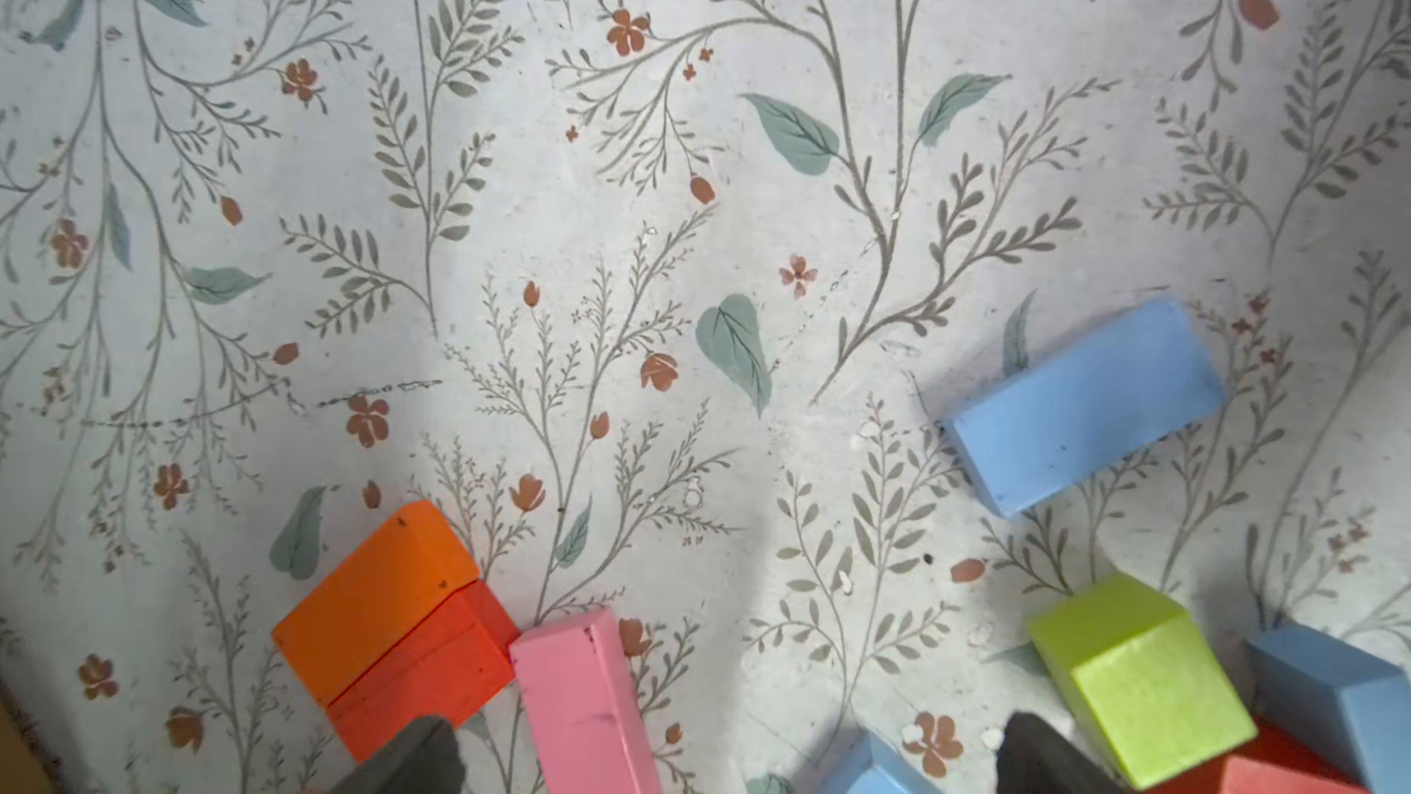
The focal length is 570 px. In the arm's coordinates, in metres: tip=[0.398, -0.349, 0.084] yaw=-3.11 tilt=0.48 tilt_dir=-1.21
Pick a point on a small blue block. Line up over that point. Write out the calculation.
Small blue block: pixel (1338, 696)
Where the gripper would land: (782, 604)
Gap right in the image ≈ 0.125 m
Gap up in the image ≈ -0.008 m
Image right, in the arm's axes = (cos(yaw), sin(yaw)) = (cos(-3.11), sin(-3.11)) = (-1.000, -0.032)
Image up, in the arm's axes = (-sin(yaw), cos(yaw)) = (0.032, -1.000)
Move = gap right × image right + gap up × image up = 0.125 × (-1.000, -0.032) + (-0.008) × (0.032, -1.000) = (-0.125, 0.004) m
Target = tip + move = (0.398, -0.349) + (-0.125, 0.004) = (0.273, -0.345) m
Distance to move = √((-0.125)² + 0.004²) = 0.125 m
Lined up already (within 0.02 m)? 0.125 ≥ 0.02, so no
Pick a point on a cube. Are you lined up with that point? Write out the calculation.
Cube: pixel (1126, 653)
Where the gripper would land: (782, 604)
Gap right in the image ≈ 0.081 m
Gap up in the image ≈ -0.001 m
Image right, in the arm's axes = (cos(yaw), sin(yaw)) = (cos(-3.11), sin(-3.11)) = (-1.000, -0.032)
Image up, in the arm's axes = (-sin(yaw), cos(yaw)) = (0.032, -1.000)
Move = gap right × image right + gap up × image up = 0.081 × (-1.000, -0.032) + (-0.001) × (0.032, -1.000) = (-0.081, -0.002) m
Target = tip + move = (0.398, -0.349) + (-0.081, -0.002) = (0.317, -0.351) m
Distance to move = √((-0.081)² + (-0.002)²) = 0.081 m
Lined up (within 0.02 m)? 0.081 ≥ 0.02, so no
